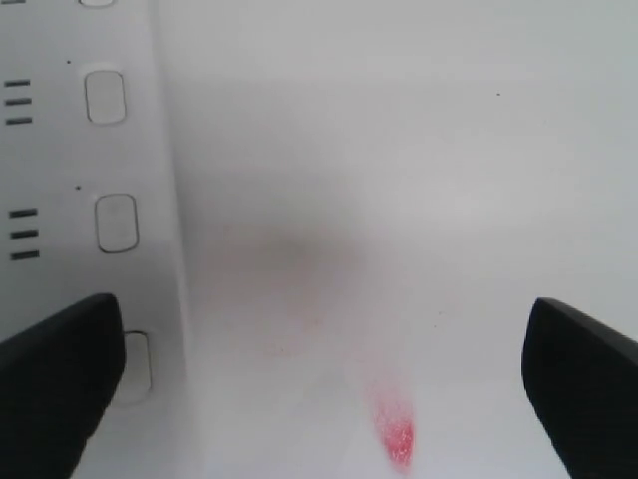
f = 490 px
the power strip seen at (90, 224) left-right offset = 0.070 metres left
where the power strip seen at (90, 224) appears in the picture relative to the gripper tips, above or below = above
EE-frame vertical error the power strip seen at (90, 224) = 0.020 metres up
